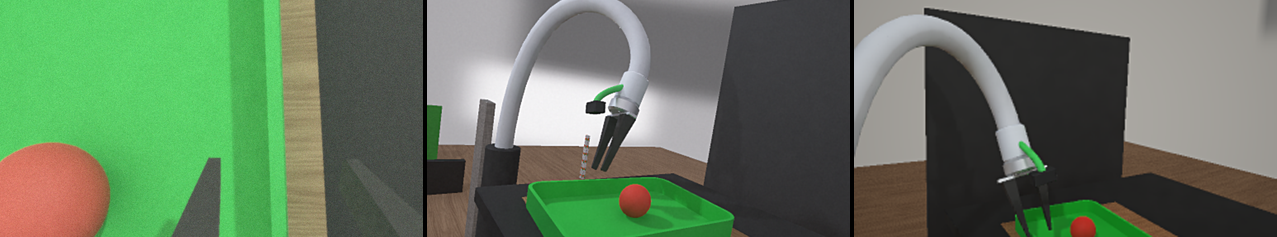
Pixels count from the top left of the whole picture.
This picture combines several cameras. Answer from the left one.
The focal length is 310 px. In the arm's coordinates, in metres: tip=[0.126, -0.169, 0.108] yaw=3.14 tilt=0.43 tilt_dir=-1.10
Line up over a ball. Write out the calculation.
Ball: pixel (47, 203)
Spot straight below the gripper: (282, 161)
Offset right in the picture ~ -0.094 m
Offset up in the picture ~ -0.019 m
Picture right, in the arm's axes = (cos(yaw), sin(yaw)) = (cos(3.14), sin(3.14)) = (-1.000, 0.002)
Picture up, in the arm's axes = (-sin(yaw), cos(yaw)) = (-0.002, -1.000)
Move = offset right * picture right + offset up * picture up = -0.094 * (-1.000, 0.002) + (-0.019) * (-0.002, -1.000) = (0.094, 0.019) m
New position = tip + move = (0.126, -0.169) + (0.094, 0.019) = (0.220, -0.150) m
Distance to move = sqrt(0.094**2 + 0.019**2) = 0.096 m
Lined up before moving (within 0.02 m)? 0.096 >= 0.02, so no
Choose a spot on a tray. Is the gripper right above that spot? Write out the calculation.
Tray: pixel (149, 76)
Spot straight below the gripper: (282, 161)
Offset right in the picture ~ -0.074 m
Offset up in the picture ~ 0.038 m
Picture right, in the arm's axes = (cos(yaw), sin(yaw)) = (cos(3.14), sin(3.14)) = (-1.000, 0.002)
Picture up, in the arm's axes = (-sin(yaw), cos(yaw)) = (-0.002, -1.000)
Move = offset right * picture right + offset up * picture up = -0.074 * (-1.000, 0.002) + 0.038 * (-0.002, -1.000) = (0.074, -0.038) m
New position = tip + move = (0.126, -0.169) + (0.074, -0.038) = (0.200, -0.207) m
Distance to move = sqrt(0.074**2 + (-0.038)**2) = 0.083 m
Lined up (within 0.02 m)? 0.083 >= 0.02, so no
